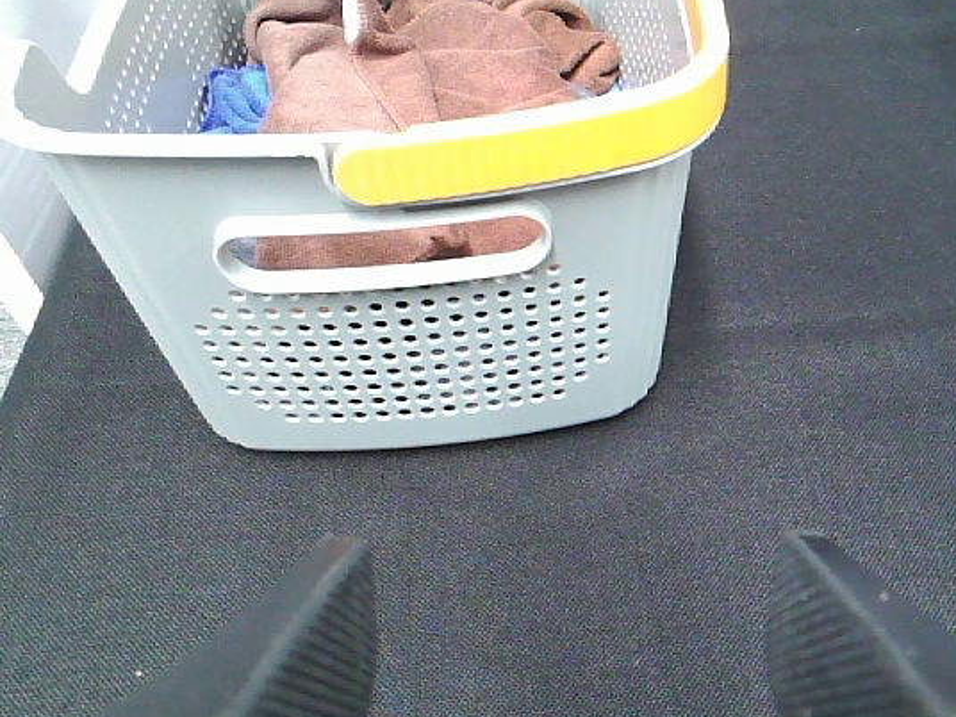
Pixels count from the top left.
Identify the one nearer the gripper fingertips: the reddish-brown towel at (x=420, y=59) or the grey perforated basket at (x=430, y=336).
the grey perforated basket
